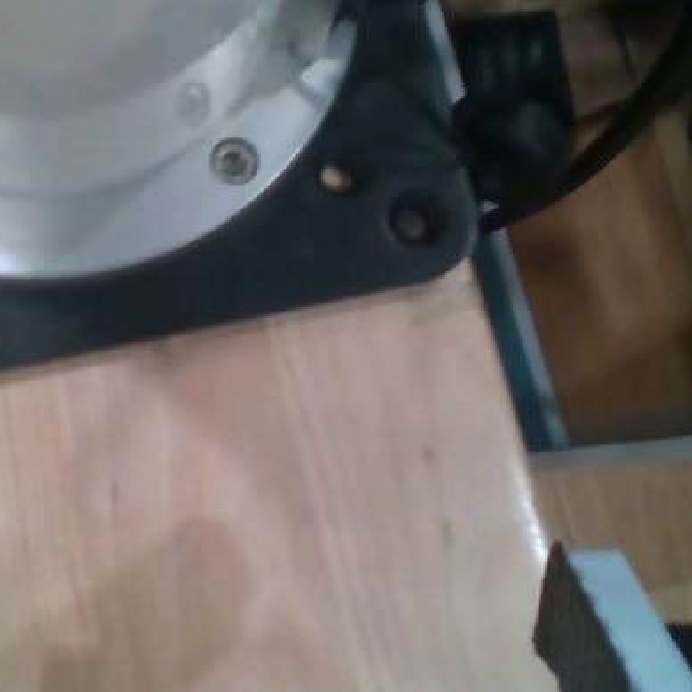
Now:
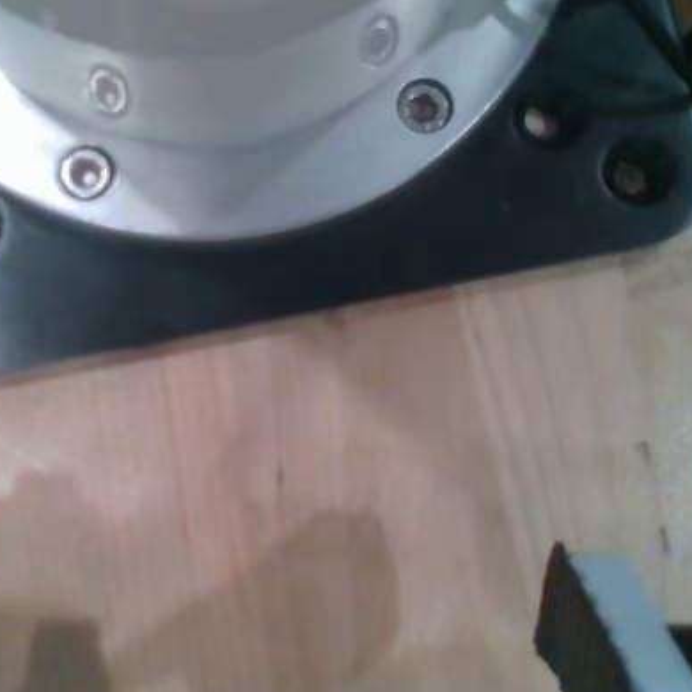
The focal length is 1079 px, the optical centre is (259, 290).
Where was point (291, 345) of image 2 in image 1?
[123, 372]
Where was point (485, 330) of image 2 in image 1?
[293, 356]
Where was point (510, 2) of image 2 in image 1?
[304, 76]
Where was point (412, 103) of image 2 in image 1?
[224, 159]
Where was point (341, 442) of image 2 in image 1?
[169, 458]
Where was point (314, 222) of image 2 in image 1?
[141, 260]
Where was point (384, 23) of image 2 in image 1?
[196, 91]
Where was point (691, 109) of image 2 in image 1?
[460, 167]
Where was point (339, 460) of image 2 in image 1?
[167, 474]
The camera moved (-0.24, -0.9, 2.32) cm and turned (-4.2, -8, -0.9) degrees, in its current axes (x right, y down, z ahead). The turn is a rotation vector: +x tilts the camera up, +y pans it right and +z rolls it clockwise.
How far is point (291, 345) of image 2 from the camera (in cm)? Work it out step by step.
Same point in image 1: (123, 372)
Lens distortion: small
With the camera's turn undone = (123, 372) rotated by (4.2, 8, 0.9) degrees = (274, 291)
Parallax in y = 291 - 345 = -54 px
Pixels from centre = 291 - 290 = 1 px
Depth = (focal length * move down - pixels from centre * move ahead) / parallax = (1079 * (-0.9) - 1 * 2.32) / (-54) = (-971.1 - 2.32) / (-54) = -973.42 / (-54) = 18.0 cm
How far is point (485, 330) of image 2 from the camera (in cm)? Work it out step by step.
Same point in image 1: (293, 356)
Lens distortion: small
With the camera's turn undone = (293, 356) rotated by (4.2, 8, 0.9) degrees = (445, 279)
Parallax in y = 279 - 330 = -51 px
Pixels from centre = 279 - 290 = -11 px
Depth = (focal length * move down - pixels from centre * move ahead) / parallax = (1079 * (-0.9) - (-11) * 2.32) / (-51) = (-971.1 - (-25.52)) / (-51) = -945.58 / (-51) = 18.5 cm
